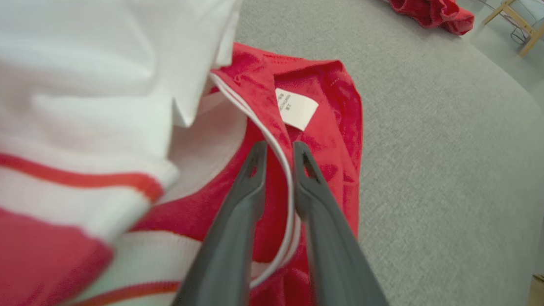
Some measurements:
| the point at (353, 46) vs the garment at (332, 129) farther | The point at (353, 46). |
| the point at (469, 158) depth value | 20 centimetres. |
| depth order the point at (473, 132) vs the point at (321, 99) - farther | The point at (473, 132). |
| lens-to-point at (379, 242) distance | 14 centimetres. |
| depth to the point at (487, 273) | 16 centimetres. |
